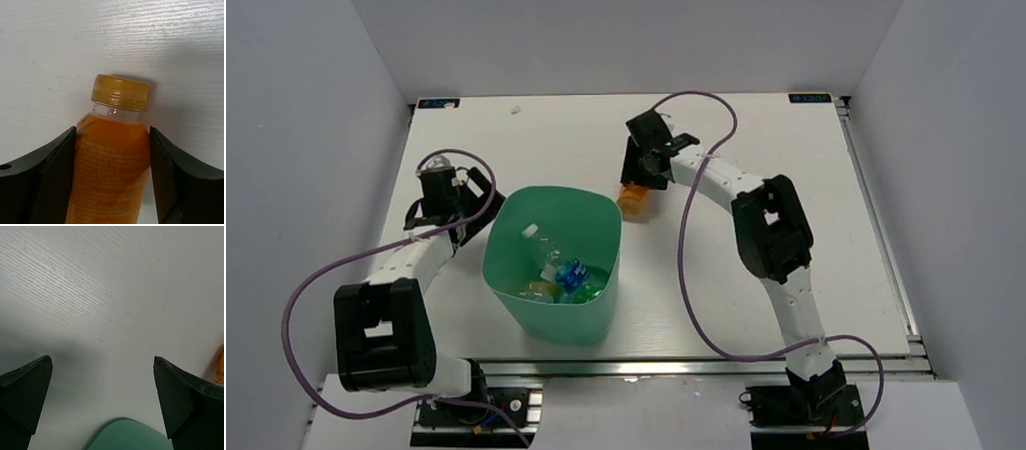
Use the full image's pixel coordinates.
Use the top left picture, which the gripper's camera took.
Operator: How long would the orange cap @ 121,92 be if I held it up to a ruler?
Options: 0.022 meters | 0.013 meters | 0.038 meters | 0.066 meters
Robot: 0.038 meters
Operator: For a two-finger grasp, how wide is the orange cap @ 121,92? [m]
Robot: 0.019 meters.
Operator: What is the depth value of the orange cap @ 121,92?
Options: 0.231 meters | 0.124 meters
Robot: 0.124 meters
